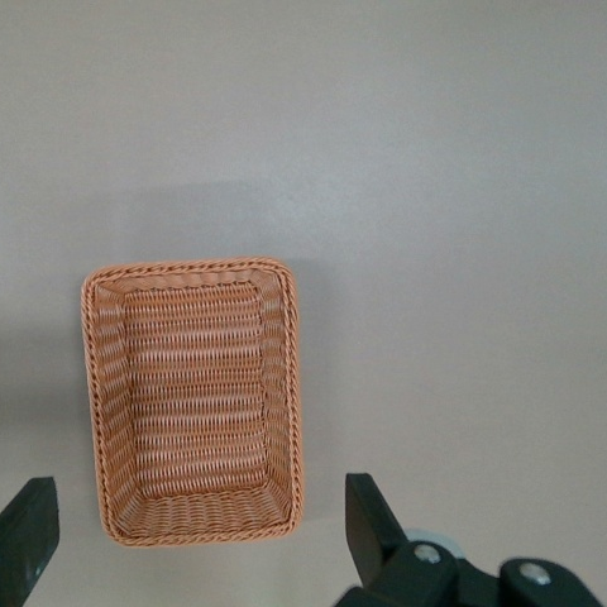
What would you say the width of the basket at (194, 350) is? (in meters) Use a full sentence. The real-world width of the basket at (194, 350) is close to 0.241 meters.
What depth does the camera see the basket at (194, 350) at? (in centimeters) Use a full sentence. The basket at (194, 350) sits 61.7 centimeters from the camera.
